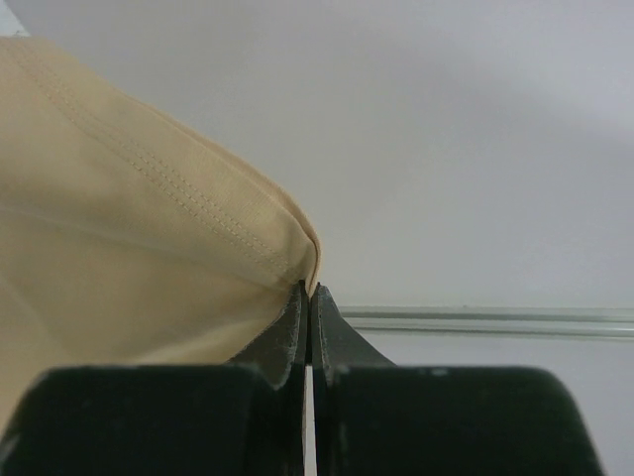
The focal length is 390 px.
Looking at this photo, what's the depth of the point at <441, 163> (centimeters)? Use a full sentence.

The distance from the camera to the point at <441, 163> is 37.2 centimeters.

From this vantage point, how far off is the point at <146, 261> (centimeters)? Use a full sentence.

From the lens, the point at <146, 261> is about 18.2 centimeters away.

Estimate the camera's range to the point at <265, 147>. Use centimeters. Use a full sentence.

Relative to the camera, the point at <265, 147> sits at a depth of 40.6 centimeters.

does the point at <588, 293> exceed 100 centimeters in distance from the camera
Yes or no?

No

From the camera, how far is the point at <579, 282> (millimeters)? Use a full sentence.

The point at <579, 282> appears at a camera distance of 443 millimeters.

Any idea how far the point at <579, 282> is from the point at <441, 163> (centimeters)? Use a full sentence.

The estimated distance from the point at <441, 163> to the point at <579, 282> is 23.2 centimeters.

